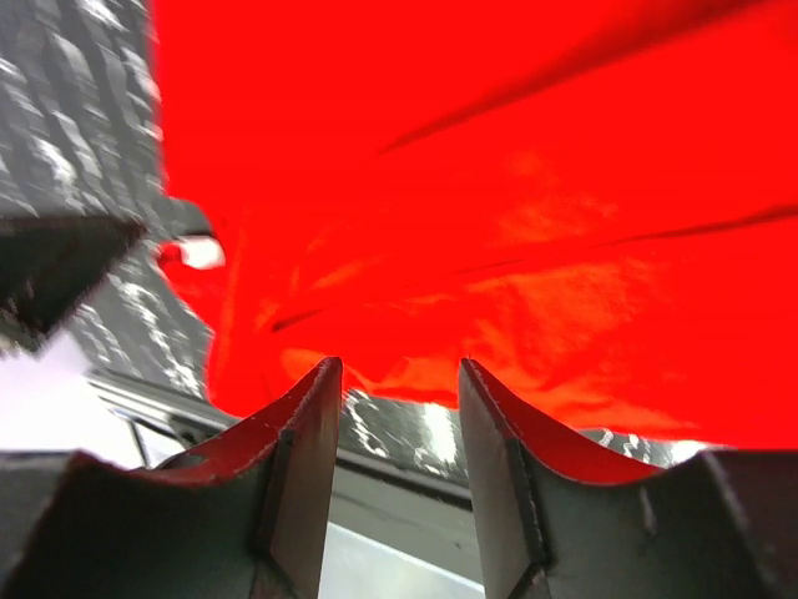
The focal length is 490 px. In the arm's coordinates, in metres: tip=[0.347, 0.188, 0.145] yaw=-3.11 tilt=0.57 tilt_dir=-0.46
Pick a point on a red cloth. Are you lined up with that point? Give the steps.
Red cloth: at (541, 190)
Going straight down, the gripper lands at: (530, 211)
Offset right in the image: about 0.004 m
Offset up in the image: about 0.012 m
Image right, in the arm's axes = (cos(yaw), sin(yaw)) = (cos(-3.11), sin(-3.11)) = (-1.000, -0.032)
Image up, in the arm's axes = (-sin(yaw), cos(yaw)) = (0.032, -1.000)
Move = offset right * image right + offset up * image up = 0.004 * (-1.000, -0.032) + 0.012 * (0.032, -1.000) = (-0.004, -0.012) m
Target = tip + move = (0.347, 0.188) + (-0.004, -0.012) = (0.343, 0.176) m
Length of the move = sqrt((-0.004)^2 + (-0.012)^2) = 0.013 m
Lined up (within 0.02 m)? 0.013 < 0.02, so yes
